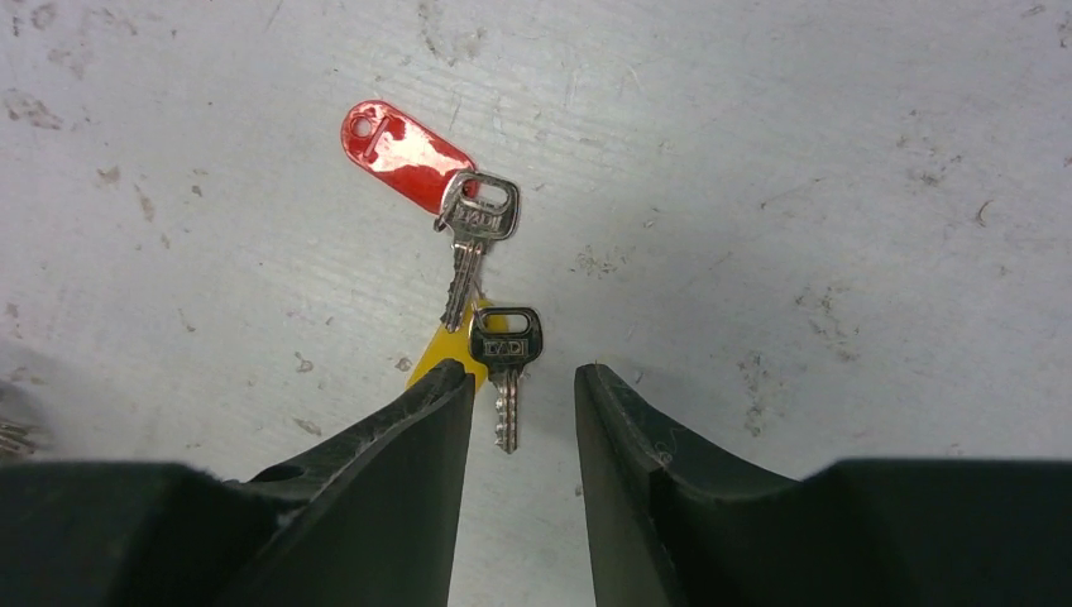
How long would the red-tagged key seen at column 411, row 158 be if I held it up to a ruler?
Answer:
0.040 m
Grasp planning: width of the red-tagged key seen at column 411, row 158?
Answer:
0.022 m
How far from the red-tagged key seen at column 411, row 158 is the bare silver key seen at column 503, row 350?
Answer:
0.071 m
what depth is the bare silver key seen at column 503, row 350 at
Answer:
0.187 m
